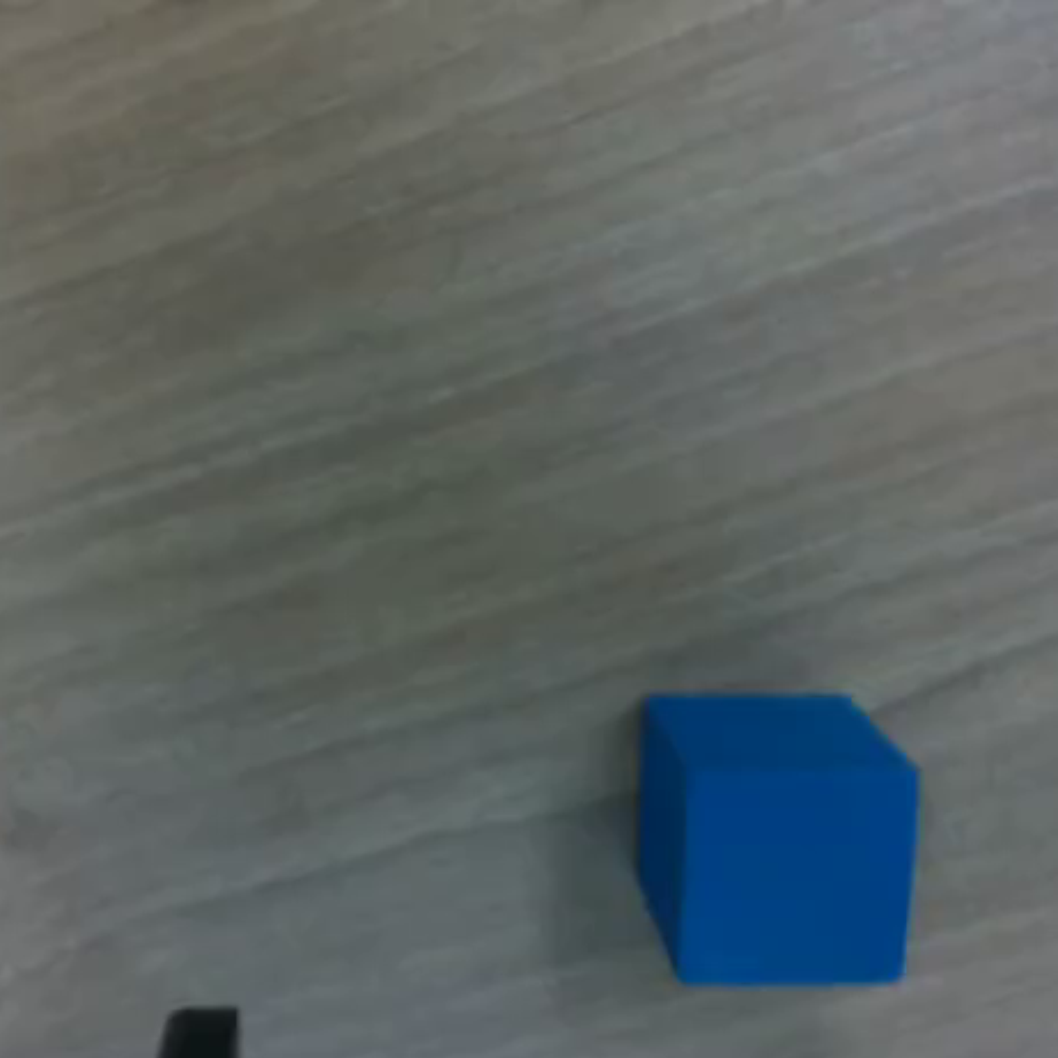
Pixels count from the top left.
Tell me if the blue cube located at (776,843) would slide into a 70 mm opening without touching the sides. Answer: yes
